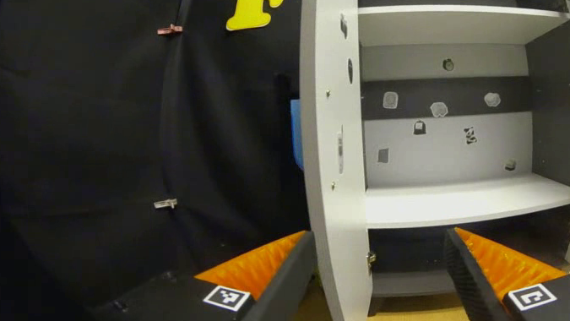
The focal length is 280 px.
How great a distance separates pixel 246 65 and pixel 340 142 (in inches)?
28.81

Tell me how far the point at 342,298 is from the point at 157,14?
3.614 ft

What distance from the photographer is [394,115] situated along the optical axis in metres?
0.662

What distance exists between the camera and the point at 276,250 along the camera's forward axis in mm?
151

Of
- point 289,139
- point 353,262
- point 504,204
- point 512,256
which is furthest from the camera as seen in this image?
point 289,139

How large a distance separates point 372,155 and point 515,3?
68.8 cm

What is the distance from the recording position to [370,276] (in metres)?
0.492

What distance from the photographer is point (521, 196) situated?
0.404 meters

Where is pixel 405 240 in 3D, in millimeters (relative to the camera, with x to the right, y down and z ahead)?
(310, 267, 674)

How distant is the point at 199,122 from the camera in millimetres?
972

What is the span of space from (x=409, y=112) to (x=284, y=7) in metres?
0.628

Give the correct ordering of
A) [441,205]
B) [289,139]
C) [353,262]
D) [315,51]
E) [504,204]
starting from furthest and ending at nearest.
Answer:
[289,139] > [441,205] > [504,204] > [353,262] > [315,51]

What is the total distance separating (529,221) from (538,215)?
0.188ft

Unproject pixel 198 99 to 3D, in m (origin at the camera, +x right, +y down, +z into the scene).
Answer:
(-0.332, -0.233, 0.955)

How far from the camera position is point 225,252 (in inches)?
40.28

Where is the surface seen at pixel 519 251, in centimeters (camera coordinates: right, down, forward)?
(51.0, 29.3, 43.4)

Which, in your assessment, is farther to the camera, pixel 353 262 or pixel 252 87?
pixel 252 87

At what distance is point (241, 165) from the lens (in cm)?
95.5

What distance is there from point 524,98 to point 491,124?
0.461 ft

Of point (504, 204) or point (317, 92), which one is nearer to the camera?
point (317, 92)

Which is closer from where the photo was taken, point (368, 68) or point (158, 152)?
point (368, 68)

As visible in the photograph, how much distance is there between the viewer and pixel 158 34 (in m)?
0.857

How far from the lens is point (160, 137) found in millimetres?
935
